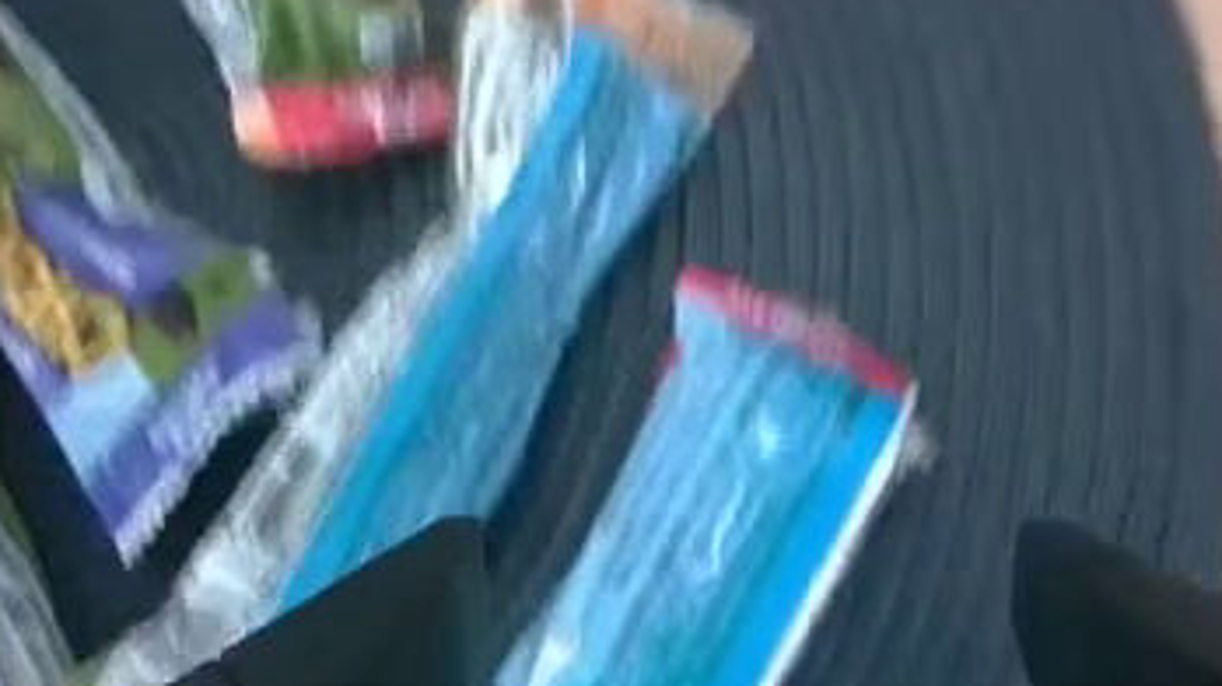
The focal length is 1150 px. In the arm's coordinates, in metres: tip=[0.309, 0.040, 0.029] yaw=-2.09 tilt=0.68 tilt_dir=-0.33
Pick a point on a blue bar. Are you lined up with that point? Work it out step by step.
Blue bar: at (663, 603)
Spot straight below the gripper: (769, 595)
Gap right in the picture ≈ -0.013 m
Gap up in the picture ≈ -0.002 m
Picture right, in the arm's axes = (cos(yaw), sin(yaw)) = (cos(-2.09), sin(-2.09)) = (-0.496, -0.868)
Picture up, in the arm's axes = (-sin(yaw), cos(yaw)) = (0.868, -0.496)
Move = gap right × picture right + gap up × picture up = -0.013 × (-0.496, -0.868) + (-0.002) × (0.868, -0.496) = (0.005, 0.012) m
New position = tip + move = (0.309, 0.040) + (0.005, 0.012) = (0.314, 0.052) m
Distance to move = √(0.005² + 0.012²) = 0.013 m
Lined up (within 0.02 m)? 0.013 < 0.02, so yes
